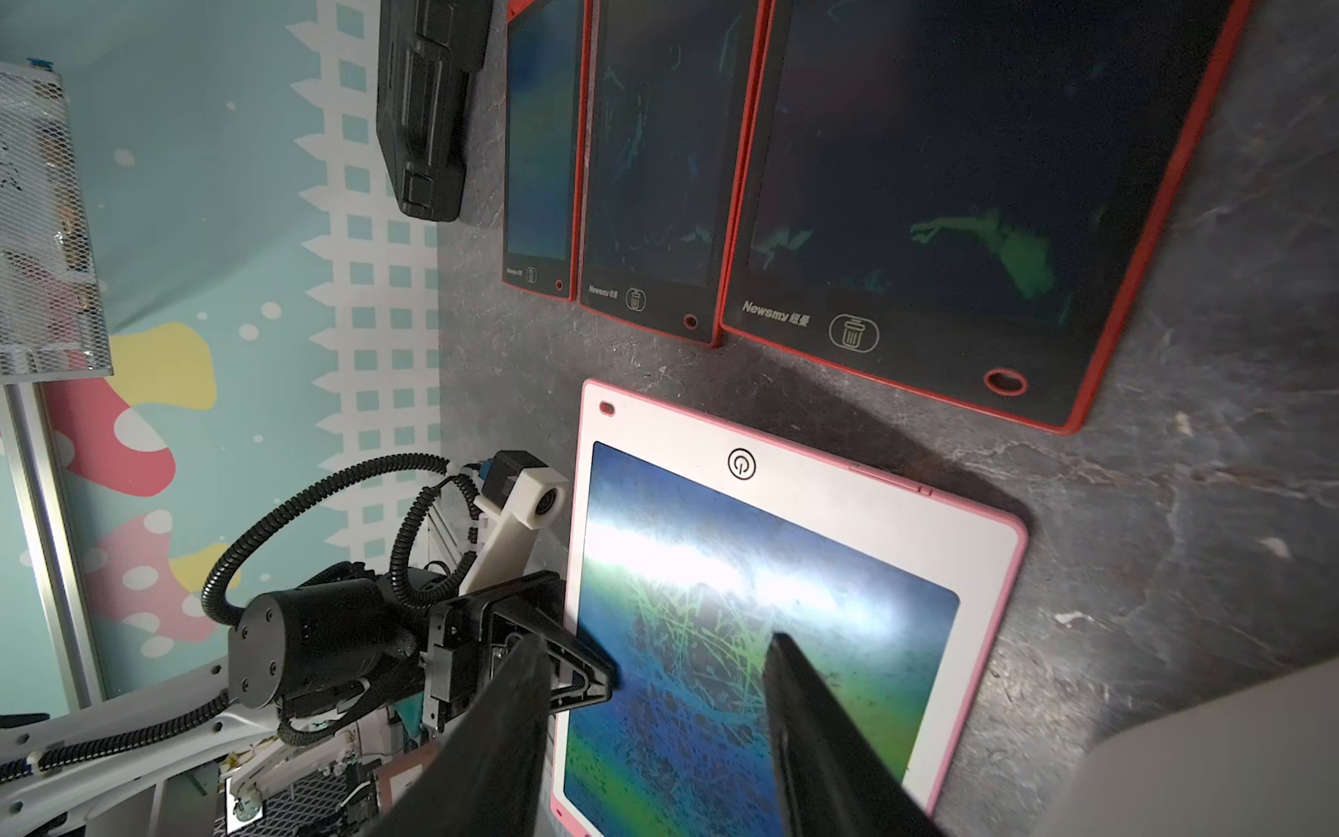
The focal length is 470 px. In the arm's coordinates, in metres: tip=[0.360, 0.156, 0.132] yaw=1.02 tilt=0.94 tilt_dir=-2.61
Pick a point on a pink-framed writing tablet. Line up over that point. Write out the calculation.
Pink-framed writing tablet: at (761, 617)
Going straight down, the gripper lands at: (904, 547)
Error right in the image ~ -0.052 m
Error up in the image ~ -0.041 m
Image right, in the arm's axes = (cos(yaw), sin(yaw)) = (cos(1.02), sin(1.02)) = (0.523, 0.852)
Image up, in the arm's axes = (-sin(yaw), cos(yaw)) = (-0.852, 0.523)
Move = error right * image right + error up * image up = -0.052 * (0.523, 0.852) + (-0.041) * (-0.852, 0.523) = (0.008, -0.066) m
Goal = tip + move = (0.360, 0.156) + (0.008, -0.066) = (0.368, 0.090) m
Distance to move = sqrt(0.008**2 + (-0.066)**2) = 0.066 m
Already lined up (within 0.02 m)? 0.066 >= 0.02, so no
